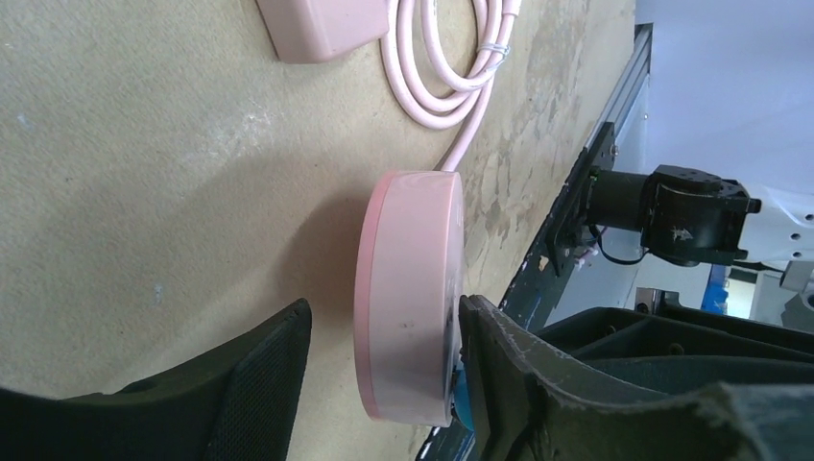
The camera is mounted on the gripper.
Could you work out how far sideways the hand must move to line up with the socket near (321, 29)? I'd say 21 mm to the left.
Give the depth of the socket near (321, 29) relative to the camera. The depth is 131 mm.
